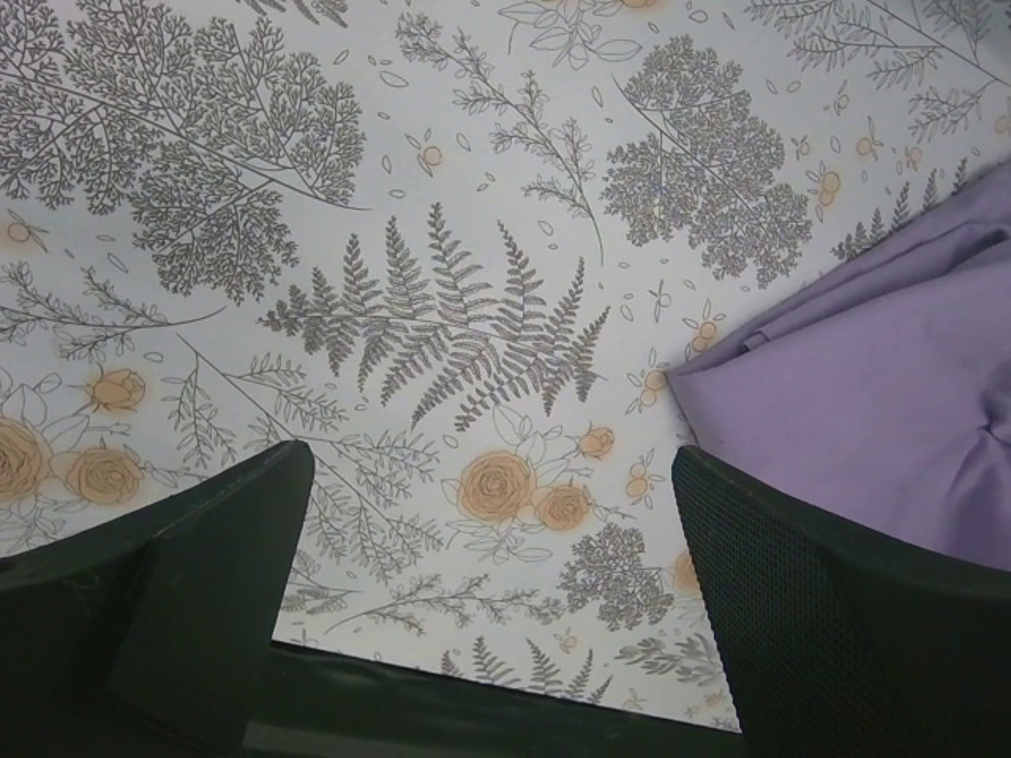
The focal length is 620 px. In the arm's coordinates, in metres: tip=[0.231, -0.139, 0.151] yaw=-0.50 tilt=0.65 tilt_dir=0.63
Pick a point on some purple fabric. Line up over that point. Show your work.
Purple fabric: pixel (861, 395)
Going straight down, the gripper lands at: (396, 337)
Error right in the image ≈ 0.241 m
Error up in the image ≈ -0.039 m
Image right, in the arm's axes = (cos(yaw), sin(yaw)) = (cos(-0.50), sin(-0.50)) = (0.878, -0.479)
Image up, in the arm's axes = (-sin(yaw), cos(yaw)) = (0.479, 0.878)
Move = error right × image right + error up × image up = 0.241 × (0.878, -0.479) + (-0.039) × (0.479, 0.878) = (0.193, -0.150) m
Target = tip + move = (0.231, -0.139) + (0.193, -0.150) = (0.424, -0.289) m
Distance to move = √(0.193² + (-0.150)²) = 0.244 m
Lined up before the move (within 0.02 m)? 0.244 ≥ 0.02, so no
